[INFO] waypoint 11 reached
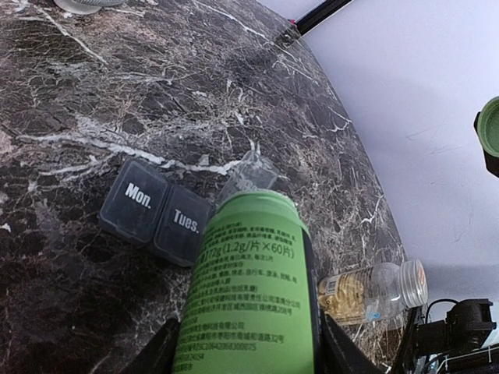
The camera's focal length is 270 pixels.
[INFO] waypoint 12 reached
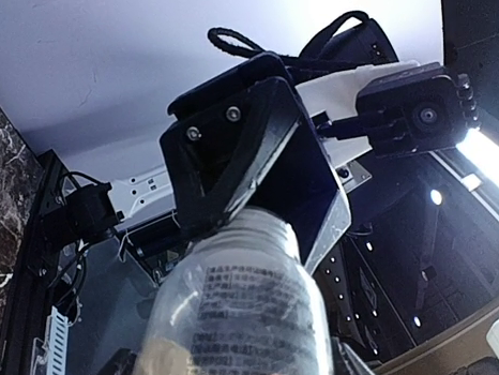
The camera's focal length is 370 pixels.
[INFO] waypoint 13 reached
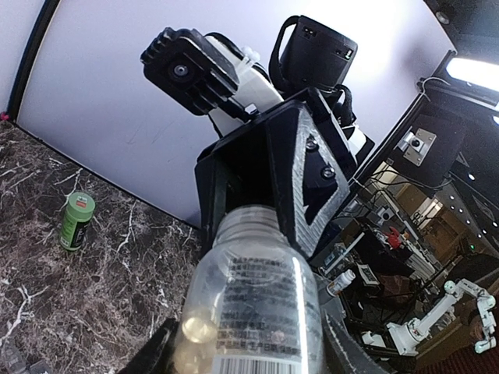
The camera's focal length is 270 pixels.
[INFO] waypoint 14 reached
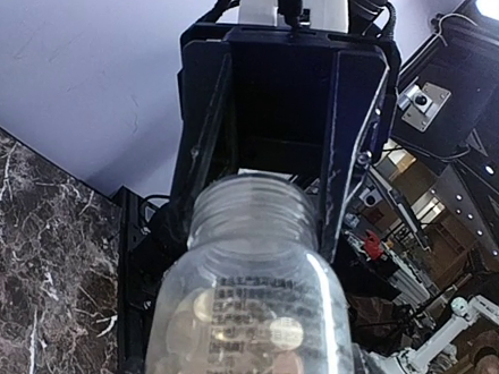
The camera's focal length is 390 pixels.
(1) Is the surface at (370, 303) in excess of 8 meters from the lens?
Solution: no
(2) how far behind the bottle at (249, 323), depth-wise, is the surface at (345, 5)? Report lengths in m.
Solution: 0.127 meters
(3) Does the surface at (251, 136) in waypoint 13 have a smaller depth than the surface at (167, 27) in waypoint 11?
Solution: yes
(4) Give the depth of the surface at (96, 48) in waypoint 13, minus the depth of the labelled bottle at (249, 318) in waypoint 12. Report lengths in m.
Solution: 0.475 meters
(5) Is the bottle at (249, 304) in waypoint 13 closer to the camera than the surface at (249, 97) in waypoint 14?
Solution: yes
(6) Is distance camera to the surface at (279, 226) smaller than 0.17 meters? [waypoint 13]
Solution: yes
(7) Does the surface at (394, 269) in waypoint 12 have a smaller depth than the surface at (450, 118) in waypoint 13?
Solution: no
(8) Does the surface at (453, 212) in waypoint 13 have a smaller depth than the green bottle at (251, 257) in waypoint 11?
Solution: no
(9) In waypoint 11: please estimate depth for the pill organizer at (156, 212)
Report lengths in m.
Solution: 0.128 meters
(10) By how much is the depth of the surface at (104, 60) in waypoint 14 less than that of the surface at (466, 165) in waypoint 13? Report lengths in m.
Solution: 3.642 meters
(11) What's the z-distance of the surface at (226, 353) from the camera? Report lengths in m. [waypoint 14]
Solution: 0.070 meters
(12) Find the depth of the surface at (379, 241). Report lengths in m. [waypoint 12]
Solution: 5.238 meters
